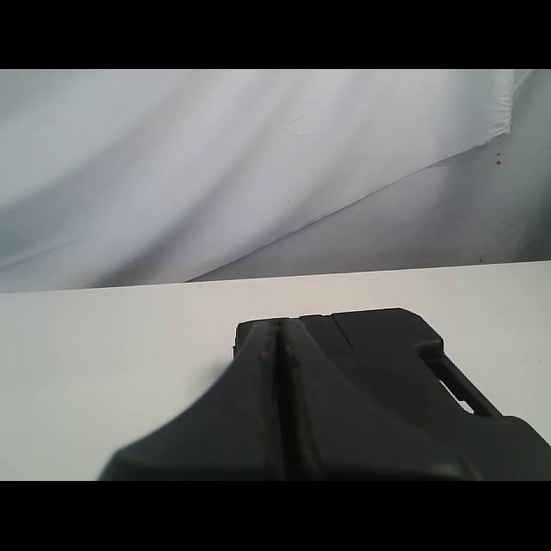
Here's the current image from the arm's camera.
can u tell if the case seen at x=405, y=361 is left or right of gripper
right

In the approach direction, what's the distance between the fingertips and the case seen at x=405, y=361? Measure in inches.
about 9.3in

